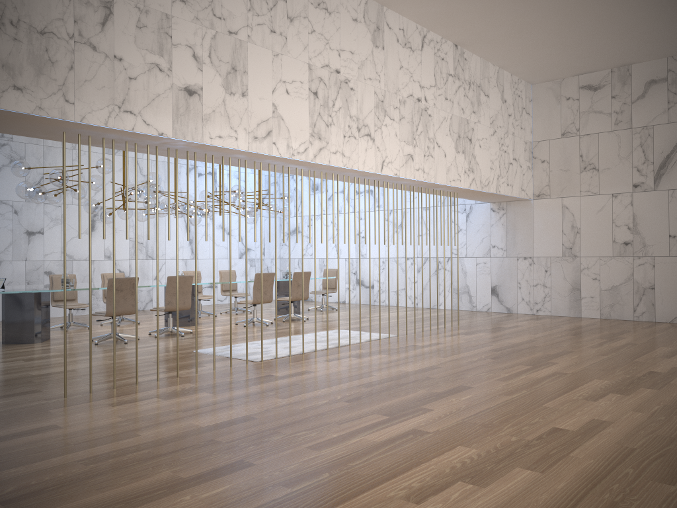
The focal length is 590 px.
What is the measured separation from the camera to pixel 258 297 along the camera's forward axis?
10947 millimetres

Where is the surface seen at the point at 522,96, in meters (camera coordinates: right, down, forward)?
(3.89, -3.33, 12.39)

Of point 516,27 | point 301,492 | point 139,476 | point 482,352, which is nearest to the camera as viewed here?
point 301,492

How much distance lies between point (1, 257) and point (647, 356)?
11.9 metres

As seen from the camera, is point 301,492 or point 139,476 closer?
point 301,492

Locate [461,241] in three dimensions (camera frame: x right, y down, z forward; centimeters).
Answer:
(291, -31, 1390)

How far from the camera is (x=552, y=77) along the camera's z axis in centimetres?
1222

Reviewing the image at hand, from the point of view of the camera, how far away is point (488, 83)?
36.8 feet

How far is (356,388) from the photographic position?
5.69 m

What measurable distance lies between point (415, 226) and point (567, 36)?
5972 millimetres

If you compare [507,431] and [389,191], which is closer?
[507,431]

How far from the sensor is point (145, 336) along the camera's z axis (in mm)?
9634

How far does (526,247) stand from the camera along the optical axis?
12.8 m

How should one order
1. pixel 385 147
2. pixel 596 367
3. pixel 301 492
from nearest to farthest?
pixel 301 492, pixel 596 367, pixel 385 147

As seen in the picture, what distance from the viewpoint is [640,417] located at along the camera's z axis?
181 inches

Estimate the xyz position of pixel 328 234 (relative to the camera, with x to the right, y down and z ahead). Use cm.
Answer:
(-27, -55, 1668)

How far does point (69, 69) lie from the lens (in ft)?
17.0

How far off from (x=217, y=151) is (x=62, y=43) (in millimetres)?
2026

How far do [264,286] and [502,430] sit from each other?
7.27 metres

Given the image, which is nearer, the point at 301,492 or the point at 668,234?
the point at 301,492

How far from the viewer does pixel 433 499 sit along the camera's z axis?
121 inches

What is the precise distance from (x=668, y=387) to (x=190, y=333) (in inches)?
281

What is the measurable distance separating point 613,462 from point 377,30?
6844 millimetres
